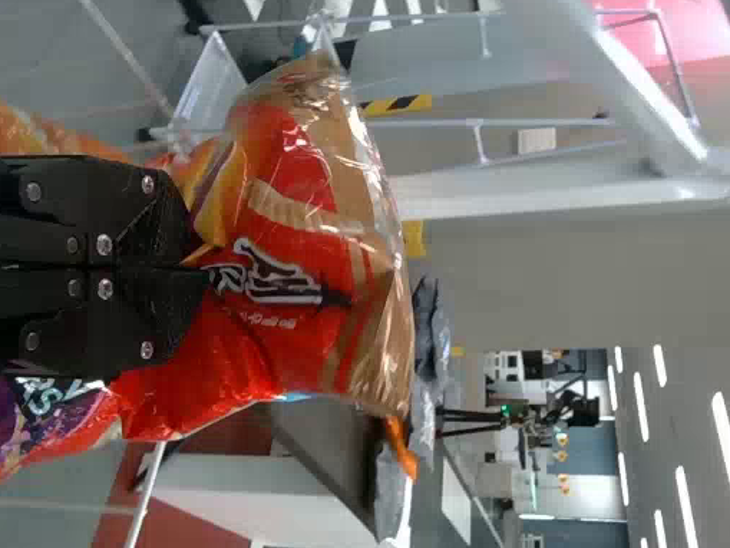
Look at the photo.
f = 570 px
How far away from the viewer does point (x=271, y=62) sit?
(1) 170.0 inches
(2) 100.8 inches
(2) 100.8 inches
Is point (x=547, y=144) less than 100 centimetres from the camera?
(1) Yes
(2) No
(2) No
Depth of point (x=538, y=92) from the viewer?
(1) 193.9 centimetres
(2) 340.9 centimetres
(1) 193.9 centimetres
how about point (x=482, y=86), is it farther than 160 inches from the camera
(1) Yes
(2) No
(2) No
